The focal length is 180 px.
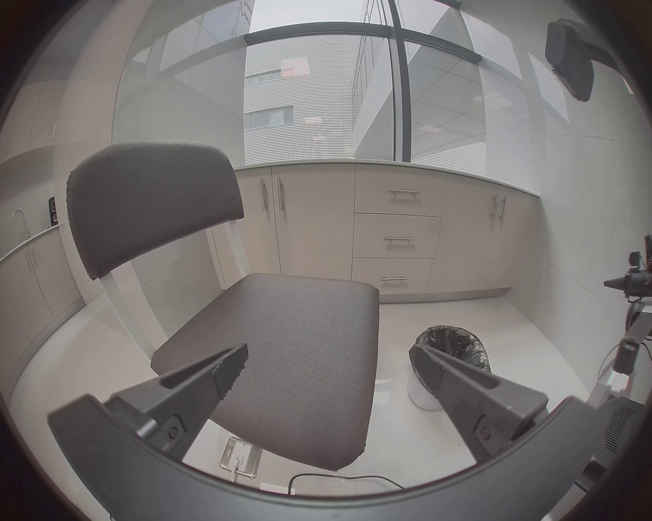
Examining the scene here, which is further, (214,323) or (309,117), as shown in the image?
(309,117)

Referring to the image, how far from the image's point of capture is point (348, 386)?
192 mm

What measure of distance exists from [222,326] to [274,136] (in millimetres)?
1336

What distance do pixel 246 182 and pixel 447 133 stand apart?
4.598 ft

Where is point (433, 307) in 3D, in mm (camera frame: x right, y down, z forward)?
(679, 294, 995)

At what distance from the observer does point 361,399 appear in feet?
0.58

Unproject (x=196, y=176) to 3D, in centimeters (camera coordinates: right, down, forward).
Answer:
(-27.3, -17.8, 29.5)

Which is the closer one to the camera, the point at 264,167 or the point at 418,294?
the point at 264,167

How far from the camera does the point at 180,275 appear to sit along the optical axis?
66.6 cm

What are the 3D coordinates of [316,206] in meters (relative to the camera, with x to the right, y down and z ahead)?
(-0.045, -0.246, 0.779)

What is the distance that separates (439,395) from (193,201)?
442 millimetres

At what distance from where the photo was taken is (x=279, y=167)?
707mm

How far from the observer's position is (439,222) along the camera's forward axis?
776 millimetres

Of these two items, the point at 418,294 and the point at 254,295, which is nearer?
the point at 254,295

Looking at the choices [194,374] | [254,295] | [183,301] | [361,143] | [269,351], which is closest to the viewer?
[194,374]

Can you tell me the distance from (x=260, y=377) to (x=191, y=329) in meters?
0.19

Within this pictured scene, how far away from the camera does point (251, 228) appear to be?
0.82m

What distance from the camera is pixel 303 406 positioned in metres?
0.17

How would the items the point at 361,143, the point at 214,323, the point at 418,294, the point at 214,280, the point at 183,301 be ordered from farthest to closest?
the point at 361,143, the point at 418,294, the point at 214,280, the point at 183,301, the point at 214,323

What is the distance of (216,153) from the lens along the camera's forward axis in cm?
33.8

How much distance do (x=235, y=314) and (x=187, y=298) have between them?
24.32 inches

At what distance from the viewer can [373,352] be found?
0.25 m

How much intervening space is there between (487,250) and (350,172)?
0.92 meters
